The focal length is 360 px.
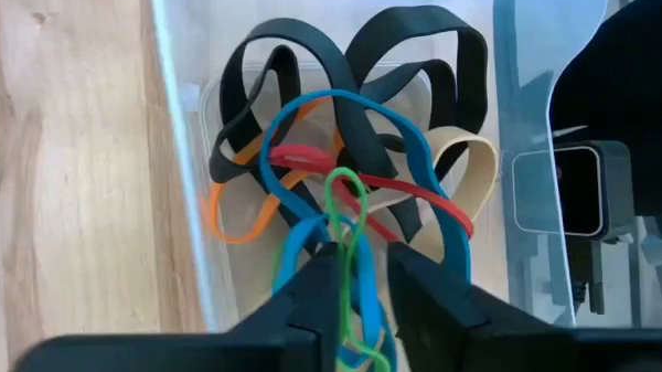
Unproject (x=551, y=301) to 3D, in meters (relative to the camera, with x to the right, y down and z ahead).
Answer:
(0.123, 0.065, 0.198)

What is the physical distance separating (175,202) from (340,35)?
4.04 inches

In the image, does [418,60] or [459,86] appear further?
[418,60]

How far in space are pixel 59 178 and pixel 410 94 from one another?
148mm

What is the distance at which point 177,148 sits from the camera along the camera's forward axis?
0.449 feet

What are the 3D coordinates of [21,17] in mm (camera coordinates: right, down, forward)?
(-104, -57, 119)

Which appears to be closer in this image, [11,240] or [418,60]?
[11,240]

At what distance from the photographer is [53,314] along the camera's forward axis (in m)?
0.120

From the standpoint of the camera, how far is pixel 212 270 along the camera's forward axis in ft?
0.460

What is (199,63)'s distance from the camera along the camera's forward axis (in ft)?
0.461

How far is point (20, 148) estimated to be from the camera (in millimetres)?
118

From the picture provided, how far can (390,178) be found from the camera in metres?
0.125

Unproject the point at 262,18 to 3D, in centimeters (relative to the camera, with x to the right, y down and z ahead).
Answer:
(-2.9, -7.1, 15.0)

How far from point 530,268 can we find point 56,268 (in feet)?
0.752

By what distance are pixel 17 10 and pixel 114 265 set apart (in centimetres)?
9.2

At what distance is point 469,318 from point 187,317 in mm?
113

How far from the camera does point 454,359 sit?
6.1 cm

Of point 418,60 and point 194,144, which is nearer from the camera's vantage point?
point 194,144

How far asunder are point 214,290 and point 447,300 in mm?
102

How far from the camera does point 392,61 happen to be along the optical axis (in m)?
0.171

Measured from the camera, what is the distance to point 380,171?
0.402 feet
